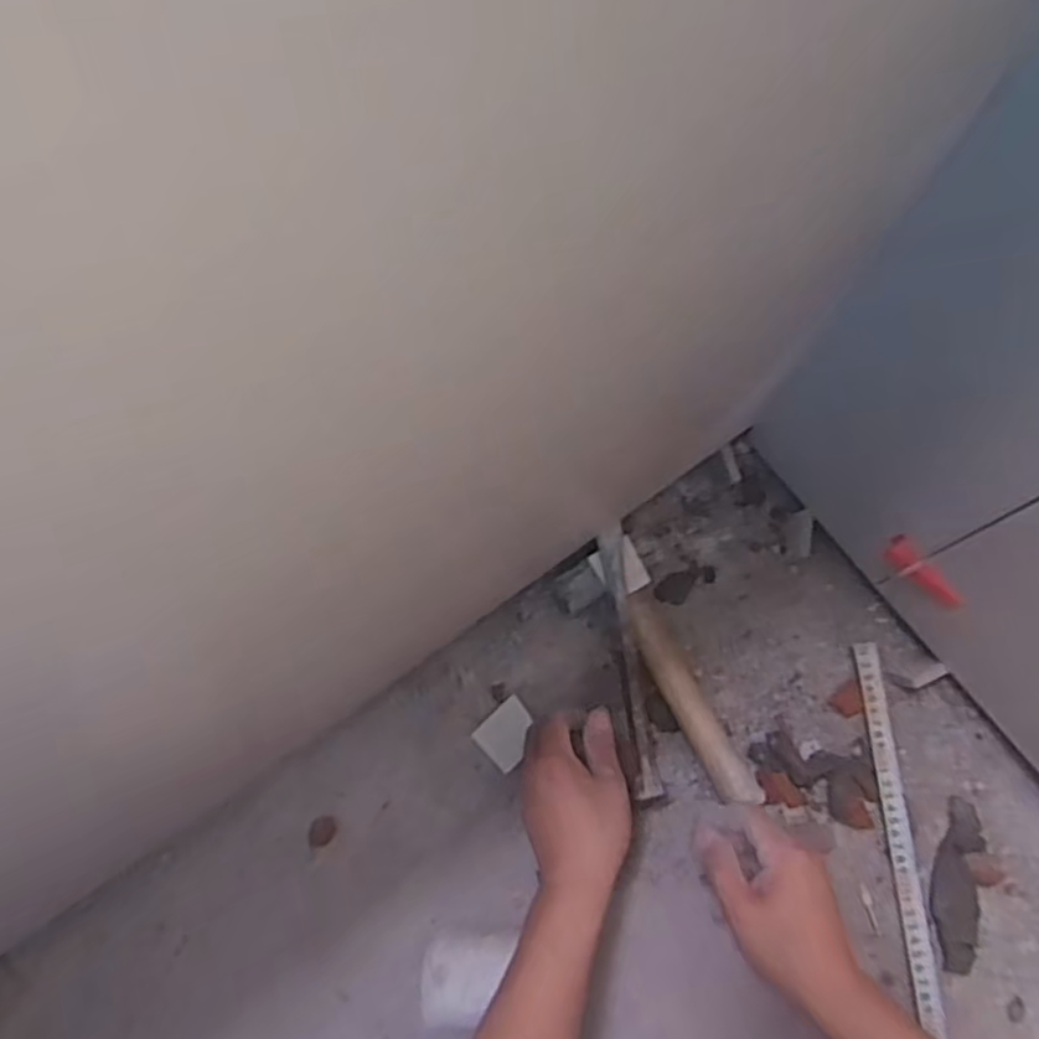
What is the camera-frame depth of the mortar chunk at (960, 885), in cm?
65.2
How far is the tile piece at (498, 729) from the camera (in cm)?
68.0
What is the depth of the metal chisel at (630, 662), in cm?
65.6
